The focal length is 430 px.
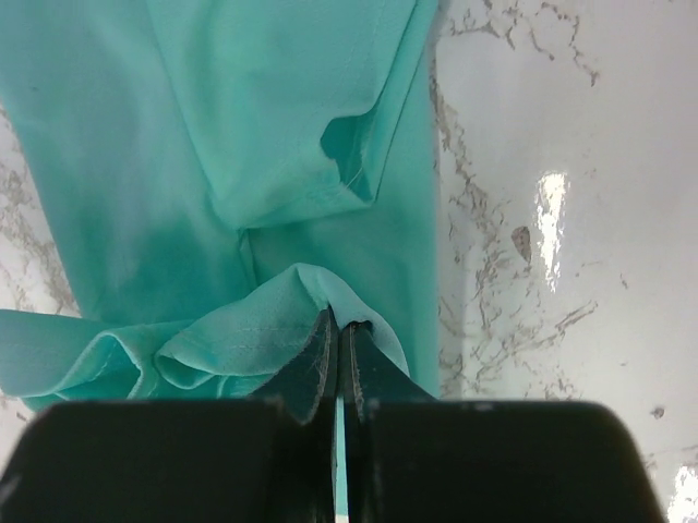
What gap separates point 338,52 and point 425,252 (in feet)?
0.28

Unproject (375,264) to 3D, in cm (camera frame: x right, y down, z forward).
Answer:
(1.2, 0.1, 18.6)

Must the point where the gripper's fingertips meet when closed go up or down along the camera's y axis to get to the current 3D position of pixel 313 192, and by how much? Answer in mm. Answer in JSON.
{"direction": "up", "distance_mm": 48}

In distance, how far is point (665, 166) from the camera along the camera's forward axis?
146 mm

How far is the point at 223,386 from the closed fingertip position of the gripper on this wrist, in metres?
0.05

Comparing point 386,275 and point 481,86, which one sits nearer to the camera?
point 481,86

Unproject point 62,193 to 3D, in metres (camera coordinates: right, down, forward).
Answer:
(-0.151, -0.037, 0.224)

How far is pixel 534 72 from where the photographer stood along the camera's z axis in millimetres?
148

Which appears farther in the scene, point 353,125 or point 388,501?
point 353,125

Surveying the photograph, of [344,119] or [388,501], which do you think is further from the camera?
[344,119]

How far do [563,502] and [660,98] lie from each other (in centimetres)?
15.9

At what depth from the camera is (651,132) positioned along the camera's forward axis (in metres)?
0.14

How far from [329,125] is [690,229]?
135 millimetres

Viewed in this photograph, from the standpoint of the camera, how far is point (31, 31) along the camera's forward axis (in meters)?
0.20

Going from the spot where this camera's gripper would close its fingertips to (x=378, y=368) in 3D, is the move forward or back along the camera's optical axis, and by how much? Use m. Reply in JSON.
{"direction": "back", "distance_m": 0.055}

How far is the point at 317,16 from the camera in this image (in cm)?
15.6

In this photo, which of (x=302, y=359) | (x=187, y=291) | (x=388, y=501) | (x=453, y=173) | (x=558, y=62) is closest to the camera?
(x=388, y=501)

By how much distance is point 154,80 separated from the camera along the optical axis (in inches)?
7.19

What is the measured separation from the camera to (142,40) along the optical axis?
17.8cm

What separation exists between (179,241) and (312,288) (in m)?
0.09

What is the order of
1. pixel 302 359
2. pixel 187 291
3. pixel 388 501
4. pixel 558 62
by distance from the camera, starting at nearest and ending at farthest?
1. pixel 388 501
2. pixel 302 359
3. pixel 558 62
4. pixel 187 291

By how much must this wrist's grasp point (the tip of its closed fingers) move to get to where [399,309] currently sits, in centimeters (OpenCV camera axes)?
(2.5, 0.0, 4.1)

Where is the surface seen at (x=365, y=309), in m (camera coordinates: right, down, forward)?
(0.007, 0.016, 0.148)

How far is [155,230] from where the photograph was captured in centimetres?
21.1

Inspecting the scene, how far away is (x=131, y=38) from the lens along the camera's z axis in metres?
0.18

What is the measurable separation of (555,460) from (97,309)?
0.27 metres

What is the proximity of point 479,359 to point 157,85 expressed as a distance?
187mm
